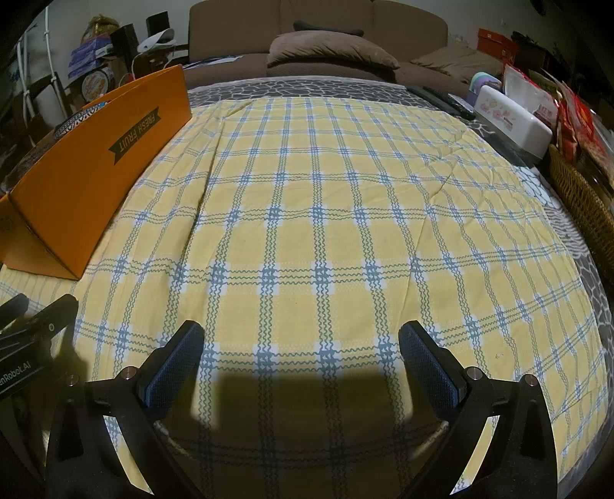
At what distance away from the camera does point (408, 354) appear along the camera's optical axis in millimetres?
92

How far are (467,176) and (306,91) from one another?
0.313 m

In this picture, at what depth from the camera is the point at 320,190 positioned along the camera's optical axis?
0.172m

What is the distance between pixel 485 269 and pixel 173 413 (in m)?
0.204

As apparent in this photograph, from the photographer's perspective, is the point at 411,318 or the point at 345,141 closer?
the point at 411,318

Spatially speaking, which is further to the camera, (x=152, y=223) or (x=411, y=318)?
(x=152, y=223)

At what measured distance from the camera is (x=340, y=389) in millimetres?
93

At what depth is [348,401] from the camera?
8.9cm

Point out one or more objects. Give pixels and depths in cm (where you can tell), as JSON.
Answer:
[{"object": "white tissue box", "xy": [514, 119]}, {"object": "wicker basket", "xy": [583, 200]}, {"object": "grey stone-patterned cover", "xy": [307, 86], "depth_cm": 37.8}, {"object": "brown sofa", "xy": [318, 23]}]

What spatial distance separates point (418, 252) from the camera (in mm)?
137

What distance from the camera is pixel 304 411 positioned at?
0.087 metres

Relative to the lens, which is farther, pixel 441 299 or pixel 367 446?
pixel 441 299

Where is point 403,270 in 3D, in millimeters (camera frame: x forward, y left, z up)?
(130, -60, -9)

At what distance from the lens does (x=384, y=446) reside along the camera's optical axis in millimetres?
74

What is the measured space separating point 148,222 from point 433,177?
24.6 cm

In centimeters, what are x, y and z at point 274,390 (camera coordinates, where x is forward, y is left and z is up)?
(9.3, 1.2, -6.0)

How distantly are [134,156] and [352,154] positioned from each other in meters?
0.217

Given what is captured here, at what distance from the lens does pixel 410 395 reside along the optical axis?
0.088 m
